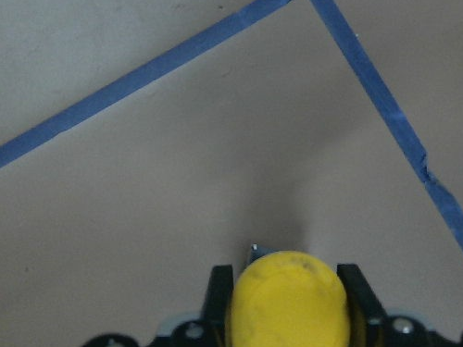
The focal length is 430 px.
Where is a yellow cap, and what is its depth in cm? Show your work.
Pixel: (289, 307)
Opposite edges: (231, 305), (346, 305)
Size in the image = 346 - 231 = 115 px
Physical size ~ 3.7 cm
Distance from the camera = focal length * physical size / size in the image = 430 * 3.7 / 115 = 13.8 cm
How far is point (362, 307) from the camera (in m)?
0.129
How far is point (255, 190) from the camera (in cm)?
21.4
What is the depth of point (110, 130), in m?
0.219
